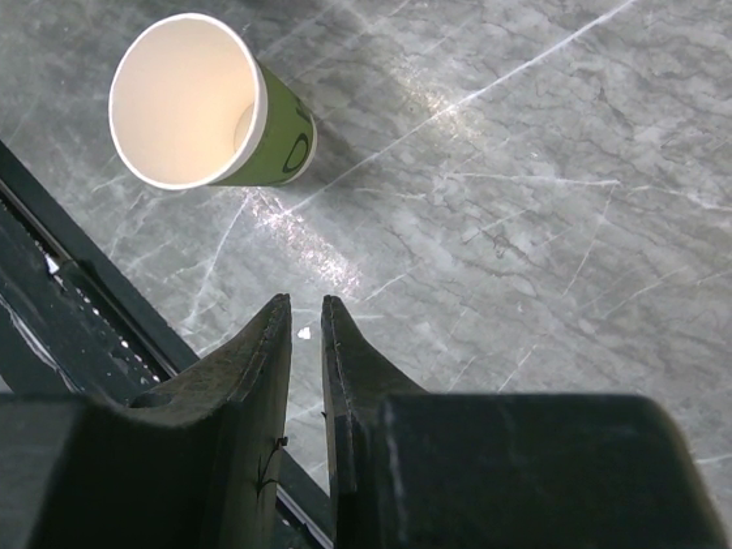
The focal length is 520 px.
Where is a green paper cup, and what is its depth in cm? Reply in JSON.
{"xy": [200, 115], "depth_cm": 30.7}
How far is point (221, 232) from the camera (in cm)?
37.1
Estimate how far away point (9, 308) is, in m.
0.442
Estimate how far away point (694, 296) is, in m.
0.266
